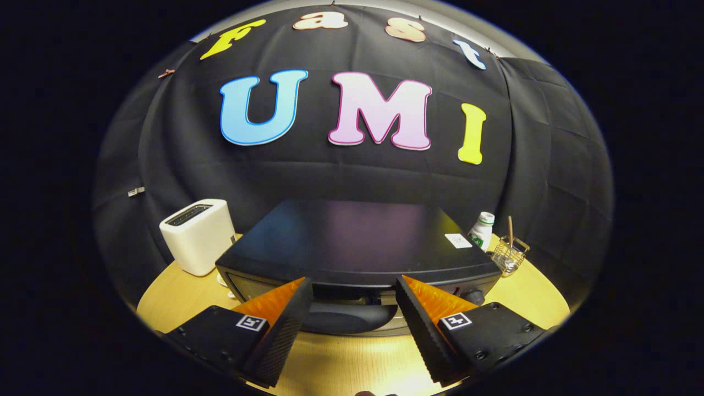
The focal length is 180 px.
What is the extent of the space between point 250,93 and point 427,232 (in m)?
0.679

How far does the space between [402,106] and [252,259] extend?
0.635 metres

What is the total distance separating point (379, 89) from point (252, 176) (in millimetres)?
542

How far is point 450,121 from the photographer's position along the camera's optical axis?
1.845 feet

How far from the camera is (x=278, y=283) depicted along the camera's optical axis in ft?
0.453

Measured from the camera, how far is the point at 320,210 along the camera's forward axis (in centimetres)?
28.8

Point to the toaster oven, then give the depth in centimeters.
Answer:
[357,241], 20.5 centimeters

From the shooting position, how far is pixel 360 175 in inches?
22.96

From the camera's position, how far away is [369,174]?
58.8 cm

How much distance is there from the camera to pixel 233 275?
141 millimetres

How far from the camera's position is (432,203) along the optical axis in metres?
0.674

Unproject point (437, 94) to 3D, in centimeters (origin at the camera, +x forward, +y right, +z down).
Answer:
(51.3, 31.2, -49.0)

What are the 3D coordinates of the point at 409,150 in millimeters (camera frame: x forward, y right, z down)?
(581, 184, -216)

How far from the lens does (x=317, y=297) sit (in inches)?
5.64

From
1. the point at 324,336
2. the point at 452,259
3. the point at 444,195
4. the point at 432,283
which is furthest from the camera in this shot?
the point at 444,195

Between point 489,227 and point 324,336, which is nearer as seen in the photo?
point 324,336

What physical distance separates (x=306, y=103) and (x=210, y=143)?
1.230 ft

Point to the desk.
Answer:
(528,300)

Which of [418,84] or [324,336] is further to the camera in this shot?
[418,84]
